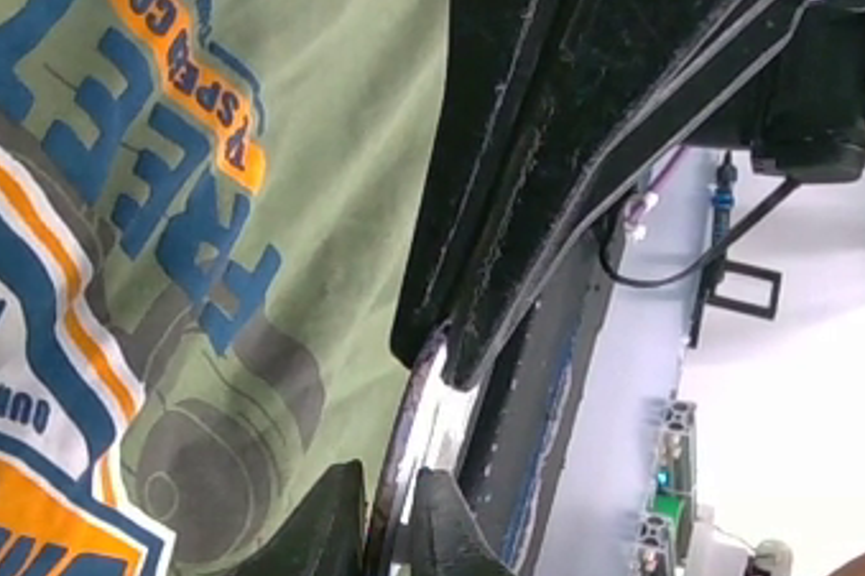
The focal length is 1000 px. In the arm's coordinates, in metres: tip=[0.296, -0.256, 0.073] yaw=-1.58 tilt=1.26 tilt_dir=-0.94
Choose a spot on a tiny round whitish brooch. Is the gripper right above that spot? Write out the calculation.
Tiny round whitish brooch: pixel (414, 429)
Spot straight below the gripper: (82, 435)
Offset right in the picture ≈ -0.007 m, after correcting for the viewing angle (in raw pixels, the point is right of the landing spot)
Offset up in the picture ≈ 0.013 m
Picture right, in the arm's axes = (cos(yaw), sin(yaw)) = (cos(-1.58), sin(-1.58)) = (-0.009, -1.000)
Picture up, in the arm's axes = (-sin(yaw), cos(yaw)) = (1.000, -0.009)
Move = offset right * picture right + offset up * picture up = -0.007 * (-0.009, -1.000) + 0.013 * (1.000, -0.009) = (0.013, 0.007) m
Goal = tip + move = (0.296, -0.256) + (0.013, 0.007) = (0.309, -0.249) m
Distance to move = sqrt(0.013^2 + 0.007^2) = 0.015 m
Lined up (within 0.02 m)? 0.015 < 0.02, so yes
